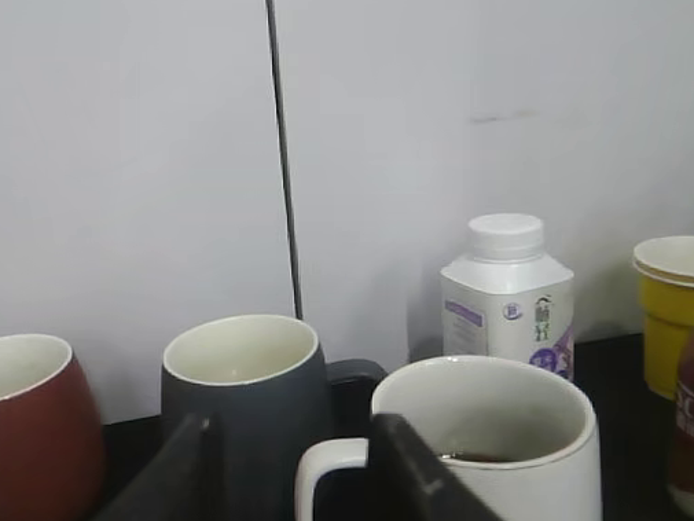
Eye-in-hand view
> Seen in this image, does the gripper lie left or right of the brown-red mug at (x=3, y=417)?
right
> Quick check: if the gripper pushes 0.1 meters straight ahead, do the fingertips stop short of the white mug at (x=510, y=414)? Yes or no?
Yes.
> In the picture, would the brown-red mug at (x=3, y=417) be moved right or left to get to the white mug at (x=510, y=414)?
right
> If the gripper travels 0.3 meters the way it's pointing, do its fingertips pass the point level with the brown-red mug at (x=3, y=417)? Yes or no?
Yes.
